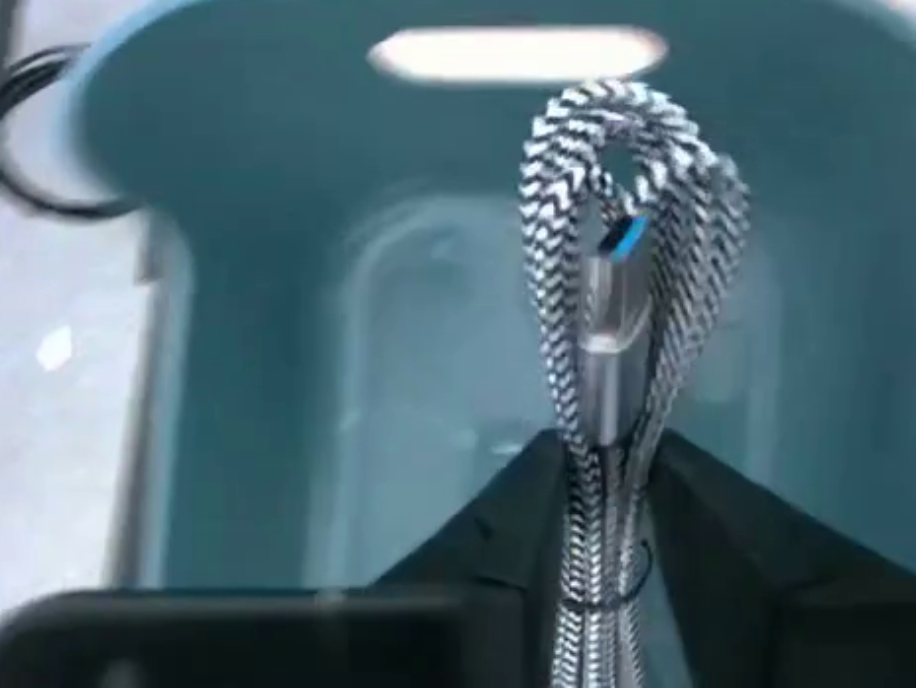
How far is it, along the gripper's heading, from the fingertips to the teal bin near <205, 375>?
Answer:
The teal bin near <205, 375> is 27 mm ahead.
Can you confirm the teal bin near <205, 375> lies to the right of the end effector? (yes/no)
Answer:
no
